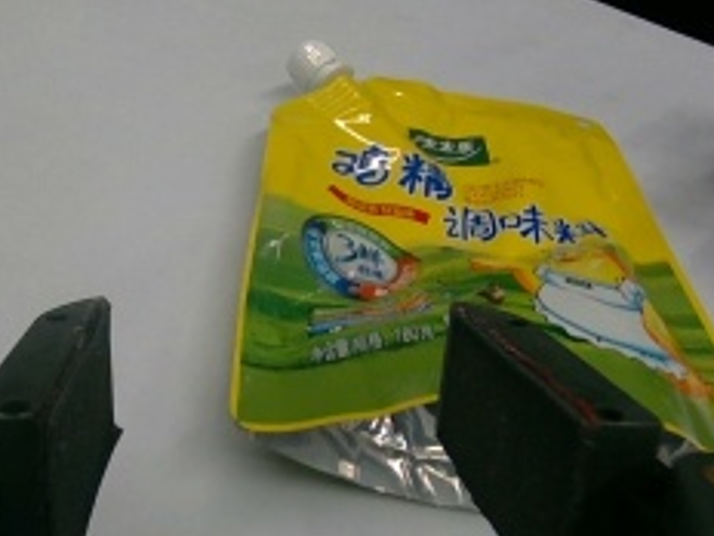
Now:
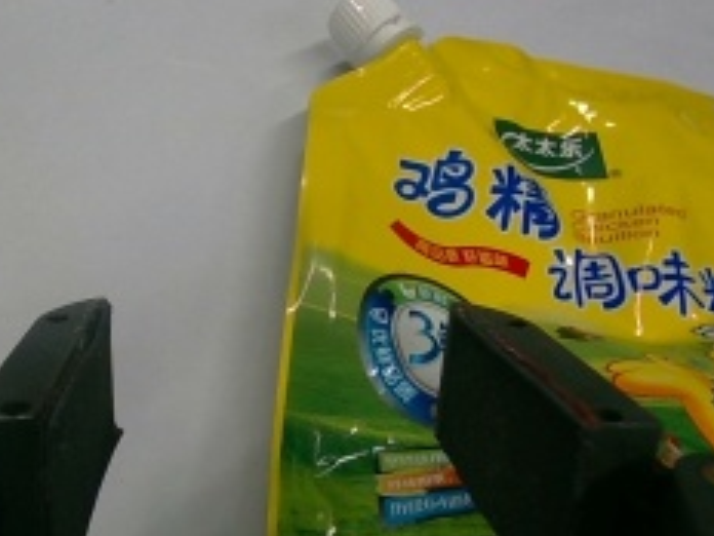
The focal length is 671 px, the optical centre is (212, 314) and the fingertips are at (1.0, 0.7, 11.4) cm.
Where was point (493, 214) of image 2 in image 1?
[403, 183]
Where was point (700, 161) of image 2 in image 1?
[559, 154]
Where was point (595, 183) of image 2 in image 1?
[481, 167]
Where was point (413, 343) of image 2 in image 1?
[339, 250]
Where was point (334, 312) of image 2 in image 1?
[282, 231]
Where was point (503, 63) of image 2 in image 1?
[417, 94]
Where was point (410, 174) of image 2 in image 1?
[343, 159]
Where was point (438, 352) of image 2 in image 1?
[357, 258]
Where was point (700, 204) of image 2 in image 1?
[556, 179]
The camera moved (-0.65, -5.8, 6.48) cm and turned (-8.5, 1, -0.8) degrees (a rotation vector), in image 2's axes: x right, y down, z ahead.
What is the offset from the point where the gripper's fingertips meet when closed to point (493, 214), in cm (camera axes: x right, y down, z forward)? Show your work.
Same point in image 1: (403, 183)
Lens distortion: small
Without the rotation = (403, 183) rotated by (8.5, -1, 0.8) degrees = (401, 79)
Shift in y = 79 - 214 = -135 px
Pixels from centre = 79 - 314 = -235 px
Depth = (focal length * move down - pixels from centre * move ahead) / shift = (671 * (-5.8) - (-235) * 6.48) / (-135) = (-3891.8 - (-1522.8)) / (-135) = -2369 / (-135) = 17.5 cm
Right of the camera = (x - centre x) * depth / focal length = (493 - 212) * 17.5 / 671 = 7.3 cm
Down from the camera = (y - centre y) * depth / focal length = (214 - 314) * 17.5 / 671 = -2.6 cm
From the fingertips = (right, down, depth) - fingertips = (7.3, -2.6, 17.5) - (1.0, 0.7, 11.4) = (6.3, -3.3, 6.1) cm
If I closed now, would that point be between the fingertips? no
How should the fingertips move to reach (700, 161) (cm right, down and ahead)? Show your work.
Same point in image 1: (559, 154)
Lens distortion: small
Without the rotation = (559, 154) rotated by (8.5, -1, 0.8) degrees = (563, 51)
Shift in x = 563 - 700 = -137 px
Pixels from centre = 563 - 212 = 351 px
Depth = (focal length * move right - pixels from centre * move ahead) / shift = (671 * (-0.65) - 351 * 6.48) / (-137) = (-436.15 - 2274.48) / (-137) = -2710.63 / (-137) = 19.8 cm
Right of the camera: about 14.6 cm
Down from the camera: about -4.6 cm
From the fingertips = (right, down, depth) - fingertips = (14.6, -4.6, 19.8) - (1.0, 0.7, 11.4) = (13.6, -5.3, 8.4) cm
If I closed now, would that point be between the fingertips? no
